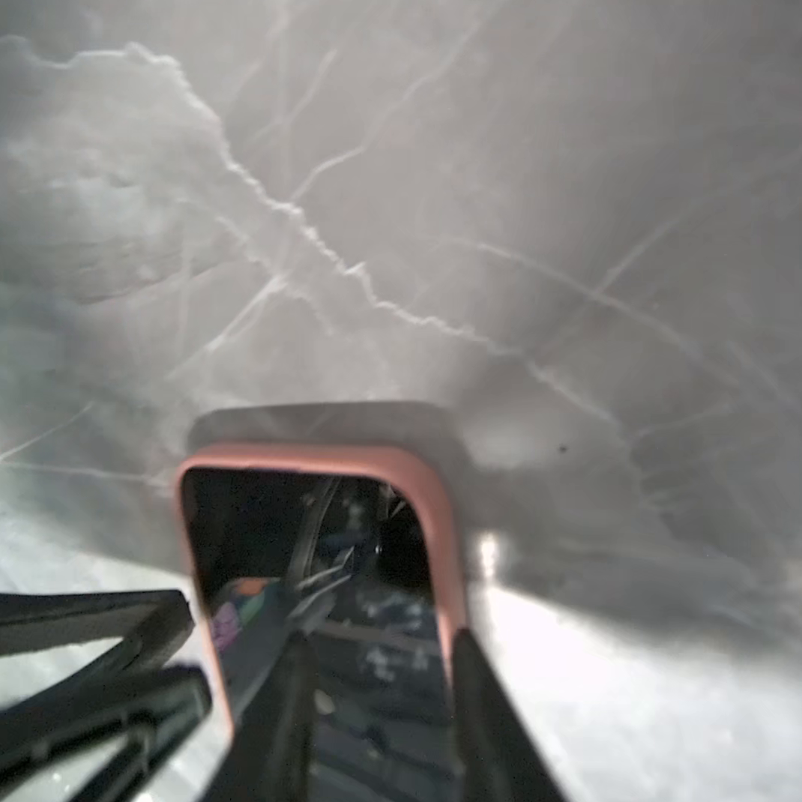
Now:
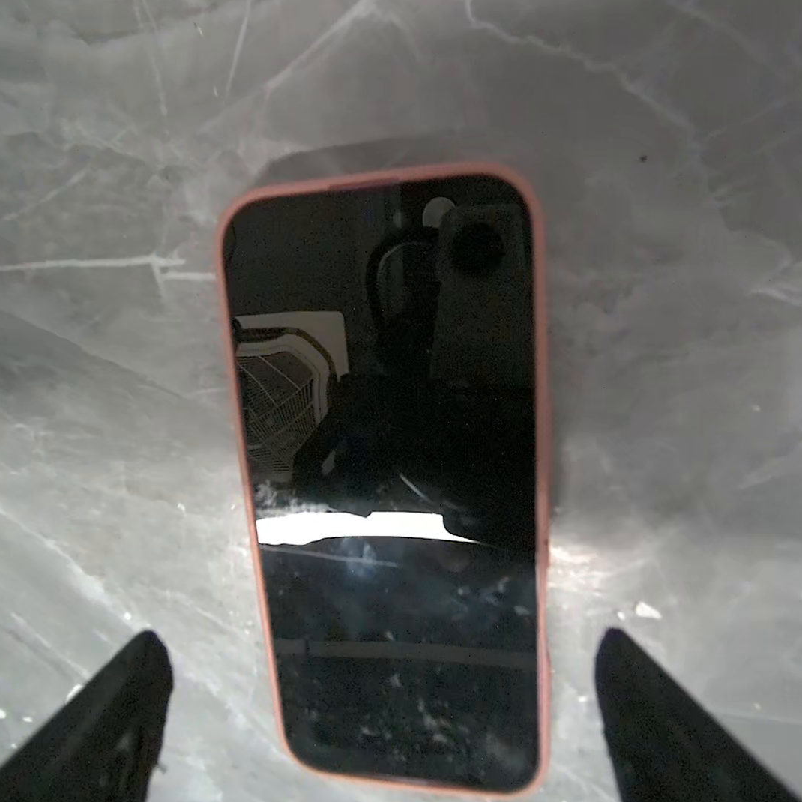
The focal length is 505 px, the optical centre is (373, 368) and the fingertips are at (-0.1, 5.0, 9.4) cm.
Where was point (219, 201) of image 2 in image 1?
[184, 439]
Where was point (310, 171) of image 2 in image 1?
[251, 425]
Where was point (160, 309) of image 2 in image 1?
[153, 518]
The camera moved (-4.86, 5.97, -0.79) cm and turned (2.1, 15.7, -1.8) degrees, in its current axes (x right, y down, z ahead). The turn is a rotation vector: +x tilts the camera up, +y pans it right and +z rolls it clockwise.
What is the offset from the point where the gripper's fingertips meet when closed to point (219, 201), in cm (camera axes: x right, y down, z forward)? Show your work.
Match in image 1: (184, 439)
Lens distortion: small
Without the rotation = (184, 439) rotated by (-2.1, -15.7, 1.8) degrees = (-2, 462)
Disparity in y = 462 − 201 = 261 px
Pixels from centre = 462 − 368 = 94 px
Depth = (focal length × move down − pixels from centre × move ahead) / disparity = (505 × 5.97 − 94 × (-0.79)) / 261 = (3014.85 − (-74.26)) / 261 = 3089.11 / 261 = 11.8 cm
Right of the camera ≈ -3.6 cm
Down from the camera ≈ -3.7 cm
Offset = (right, down, depth) − fingertips = (-3.6, -3.7, 11.8) − (-0.1, 5.0, 9.4) = (-3.5, -8.7, 2.4) cm
Would the fingertips close on that exact spot? no
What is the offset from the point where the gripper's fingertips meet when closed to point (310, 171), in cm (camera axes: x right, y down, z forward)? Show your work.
Match in image 1: (251, 425)
Lens distortion: small
Without the rotation = (251, 425) rotated by (-2.1, -15.7, 1.8) degrees = (86, 445)
Disparity in y = 445 − 171 = 274 px
Pixels from centre = 445 − 368 = 77 px
Depth = (focal length × move down − pixels from centre × move ahead) / disparity = (505 × 5.97 − 77 × (-0.79)) / 274 = (3014.85 − (-60.83)) / 274 = 3075.68 / 274 = 11.2 cm
Right of the camera ≈ -1.4 cm
Down from the camera ≈ -4.1 cm
Offset = (right, down, depth) − fingertips = (-1.4, -4.1, 11.2) − (-0.1, 5.0, 9.4) = (-1.3, -9.1, 1.8) cm
Would the fingertips close on that exact spot? no
